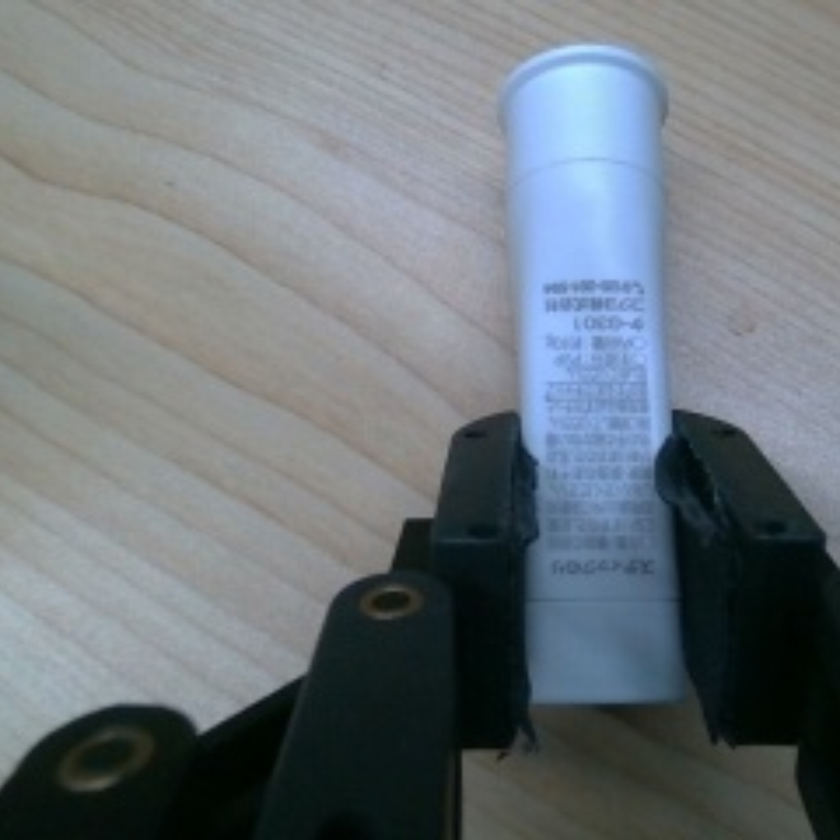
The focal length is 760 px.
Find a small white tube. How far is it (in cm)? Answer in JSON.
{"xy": [586, 96], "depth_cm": 8.7}
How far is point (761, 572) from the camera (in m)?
0.067
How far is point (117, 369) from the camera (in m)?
0.120
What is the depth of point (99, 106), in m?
0.136
